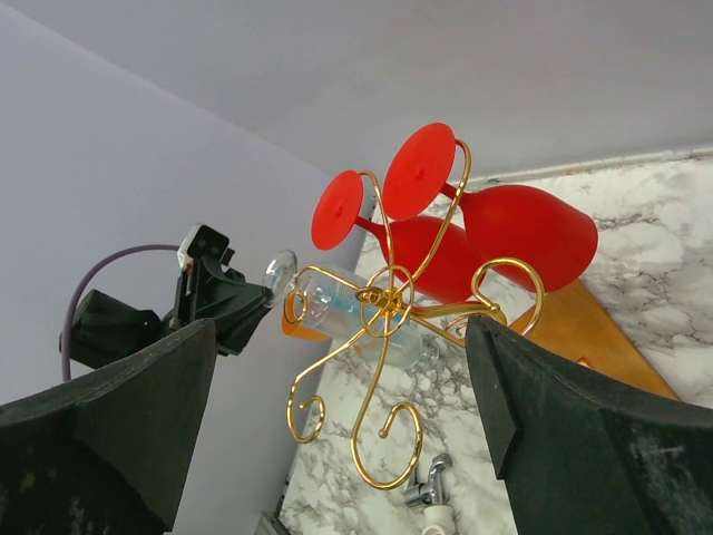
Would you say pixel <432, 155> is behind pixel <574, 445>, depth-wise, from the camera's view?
yes
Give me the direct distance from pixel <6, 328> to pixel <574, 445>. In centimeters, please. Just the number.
84.4
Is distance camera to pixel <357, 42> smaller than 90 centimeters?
yes
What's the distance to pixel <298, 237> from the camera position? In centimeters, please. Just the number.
94.9
